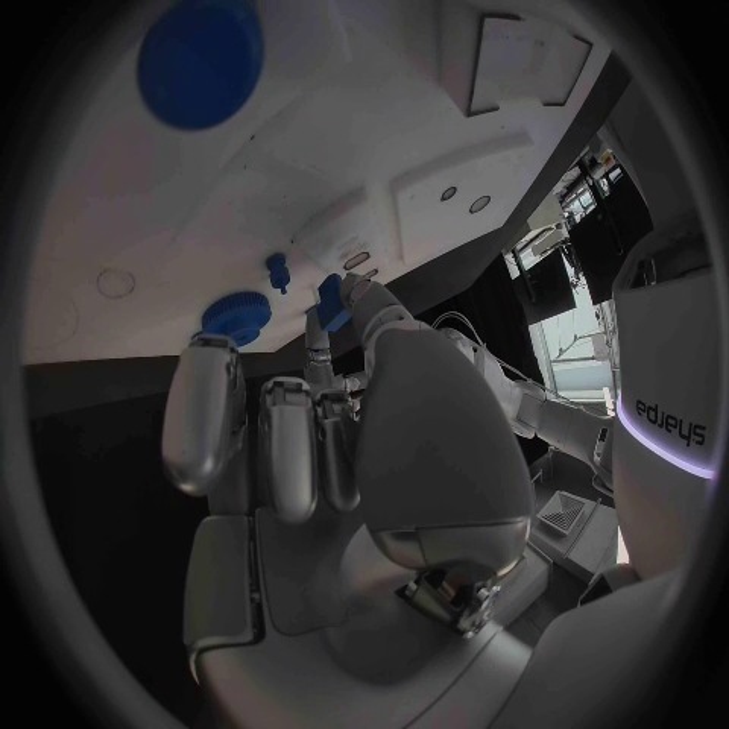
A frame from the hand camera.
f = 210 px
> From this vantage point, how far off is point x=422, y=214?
about 138 millimeters
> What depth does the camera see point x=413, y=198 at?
about 116 millimeters
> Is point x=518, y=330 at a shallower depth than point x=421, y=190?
no
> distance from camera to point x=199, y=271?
about 94 millimeters
